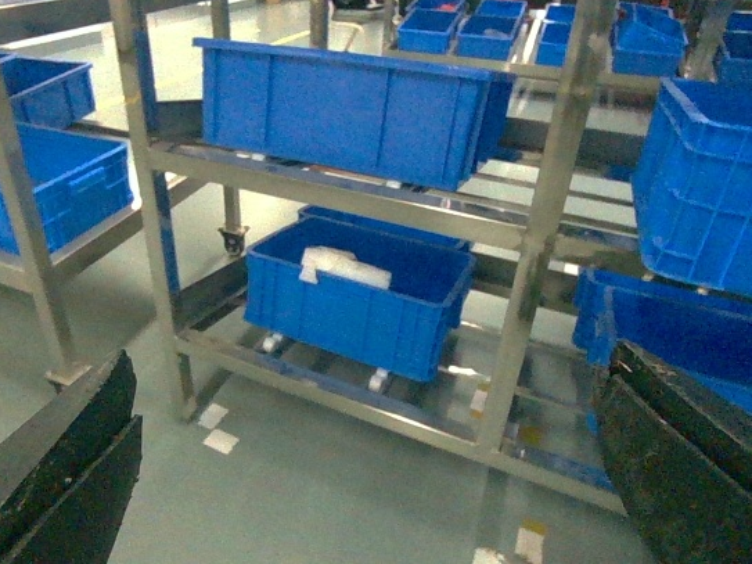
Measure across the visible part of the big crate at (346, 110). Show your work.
Real size ≈ 16.8 cm
Opposite edges: (339, 166), (355, 54)
Size in pixels = √((355 - 339)² + (166 - 54)²) = 113 px
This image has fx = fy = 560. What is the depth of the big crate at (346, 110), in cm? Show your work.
Distance from the camera = focal length · real size / size in pixels = 560 · 16.8 / 113 = 83.3 cm
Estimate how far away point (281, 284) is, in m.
1.135
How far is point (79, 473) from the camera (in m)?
0.081
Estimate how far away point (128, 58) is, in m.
0.888
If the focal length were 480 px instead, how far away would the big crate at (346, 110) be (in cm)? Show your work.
Distance from the camera = focal length · real size / size in pixels = 480 · 16.8 / 113 = 71.4 cm
